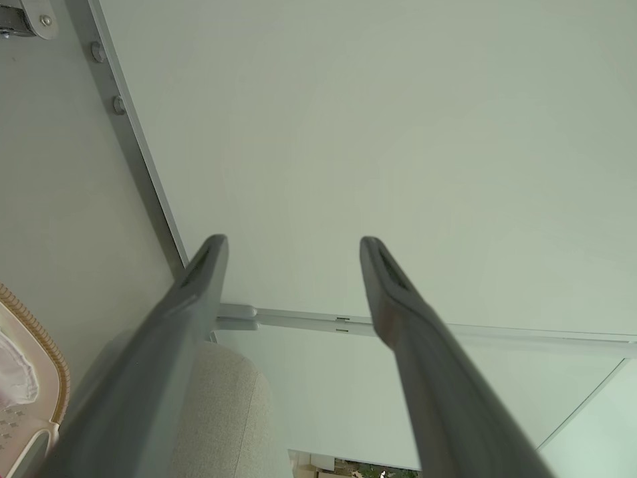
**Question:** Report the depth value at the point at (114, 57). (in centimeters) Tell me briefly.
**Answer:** From the lens, the point at (114, 57) is about 52 cm away.

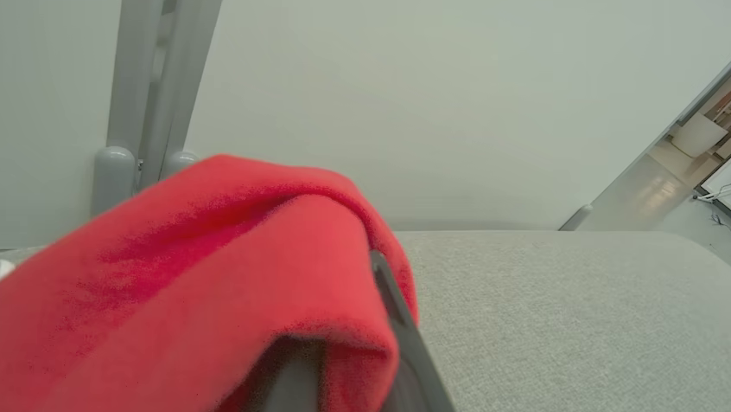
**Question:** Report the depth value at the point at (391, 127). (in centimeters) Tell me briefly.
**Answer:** From the lens, the point at (391, 127) is about 58 cm away.

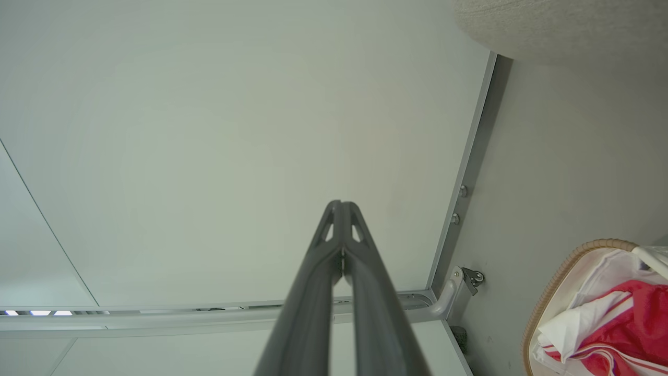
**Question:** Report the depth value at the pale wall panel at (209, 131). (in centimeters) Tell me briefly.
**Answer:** From the lens, the pale wall panel at (209, 131) is about 60 cm away.

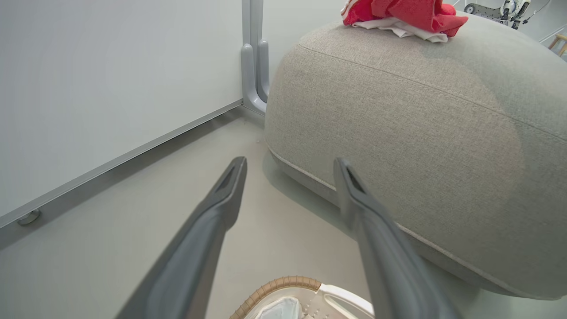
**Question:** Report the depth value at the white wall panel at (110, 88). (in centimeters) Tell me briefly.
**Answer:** From the lens, the white wall panel at (110, 88) is about 38 cm away.

